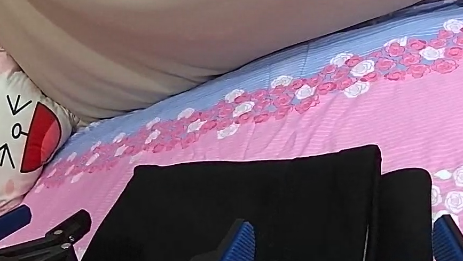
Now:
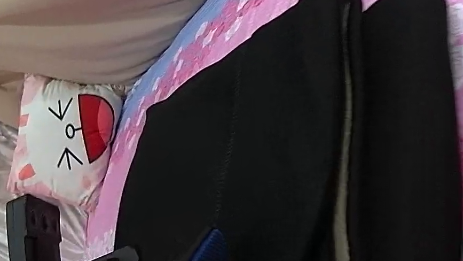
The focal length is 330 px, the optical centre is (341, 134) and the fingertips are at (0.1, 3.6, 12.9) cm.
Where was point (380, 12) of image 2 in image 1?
[393, 180]
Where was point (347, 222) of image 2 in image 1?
out of view
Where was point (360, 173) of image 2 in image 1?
out of view
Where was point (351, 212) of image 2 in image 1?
out of view
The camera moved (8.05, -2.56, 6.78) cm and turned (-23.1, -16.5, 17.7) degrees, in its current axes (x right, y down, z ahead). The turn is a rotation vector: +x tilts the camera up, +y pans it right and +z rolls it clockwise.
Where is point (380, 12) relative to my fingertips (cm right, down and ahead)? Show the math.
Match in image 1: (393, 180)
Lens distortion: small
With the camera's turn undone = (393, 180) rotated by (23.1, 16.5, -17.7) degrees = (493, 6)
Shift in x = 493 - 380 = 113 px
Pixels from centre = 493 - 341 = 152 px
Depth = (focal length · move right - pixels from centre · move ahead) / shift = (330 · 8.05 - 152 · 6.78) / 113 = (2656.5 - 1030.56) / 113 = 1625.94 / 113 = 14.4 cm
Right of the camera ≈ 1.8 cm
Down from the camera ≈ -5.6 cm
Offset = (right, down, depth) - fingertips = (1.8, -5.6, 14.4) - (0.1, 3.6, 12.9) = (1.7, -9.2, 1.5) cm
Between the fingers? no
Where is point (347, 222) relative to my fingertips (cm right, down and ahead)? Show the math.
Match in image 1: out of view, so can't triangulate
Estimated depth ≈ 11.2 cm
Right of the camera = (x - centre x) · depth / focal length = (347 - 341) · 11.2 / 330 = 0.2 cm
Down from the camera = (y - centre y) · depth / focal length = (222 - 134) · 11.2 / 330 = 3.0 cm
Offset = (right, down, depth) - fingertips = (0.2, 3.0, 11.2) - (0.1, 3.6, 12.9) = (0.1, -0.6, -1.7) cm
Between the fingers? maybe
